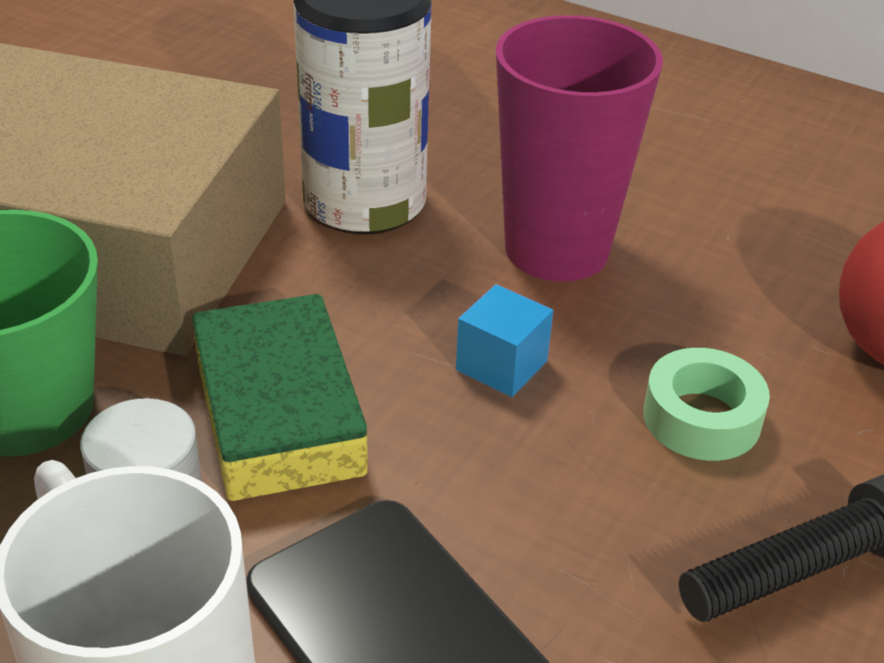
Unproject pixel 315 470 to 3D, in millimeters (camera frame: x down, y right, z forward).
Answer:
(57, -52, 514)

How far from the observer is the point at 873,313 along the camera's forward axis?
21.87 inches

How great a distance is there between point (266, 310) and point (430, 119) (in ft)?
0.756

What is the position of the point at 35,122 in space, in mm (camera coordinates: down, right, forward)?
(-100, -194, 600)

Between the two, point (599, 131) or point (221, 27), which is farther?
point (221, 27)

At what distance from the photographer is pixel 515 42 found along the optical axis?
598 mm

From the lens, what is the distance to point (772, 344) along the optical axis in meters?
0.600

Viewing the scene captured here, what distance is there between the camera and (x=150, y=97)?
621 mm

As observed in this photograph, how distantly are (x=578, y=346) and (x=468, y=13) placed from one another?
1.133 ft

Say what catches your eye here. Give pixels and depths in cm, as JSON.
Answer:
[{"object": "cup", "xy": [570, 137], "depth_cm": 56.7}, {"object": "mug", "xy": [125, 571], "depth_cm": 44.4}]

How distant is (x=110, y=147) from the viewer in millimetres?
586

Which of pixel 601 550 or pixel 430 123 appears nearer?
pixel 601 550

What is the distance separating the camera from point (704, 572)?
46.4 cm

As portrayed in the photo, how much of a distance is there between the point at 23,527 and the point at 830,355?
37.7 centimetres

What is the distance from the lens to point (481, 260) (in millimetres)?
643

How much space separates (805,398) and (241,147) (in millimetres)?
287

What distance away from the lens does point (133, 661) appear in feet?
1.191

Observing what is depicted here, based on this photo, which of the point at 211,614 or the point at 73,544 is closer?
the point at 211,614
